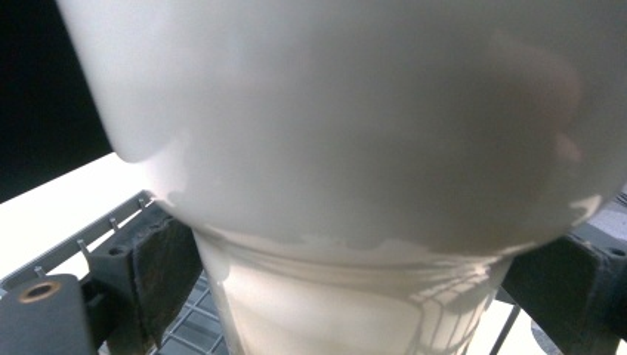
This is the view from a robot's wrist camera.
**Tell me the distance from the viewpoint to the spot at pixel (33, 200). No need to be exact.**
37 centimeters

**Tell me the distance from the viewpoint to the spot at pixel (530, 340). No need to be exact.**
22 centimeters

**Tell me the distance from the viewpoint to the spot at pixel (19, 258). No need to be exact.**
29 centimeters

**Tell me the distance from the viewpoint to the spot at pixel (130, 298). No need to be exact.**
7 centimeters

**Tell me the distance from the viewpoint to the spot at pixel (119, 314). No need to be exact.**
7 centimeters

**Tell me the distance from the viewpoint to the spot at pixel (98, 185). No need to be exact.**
39 centimeters

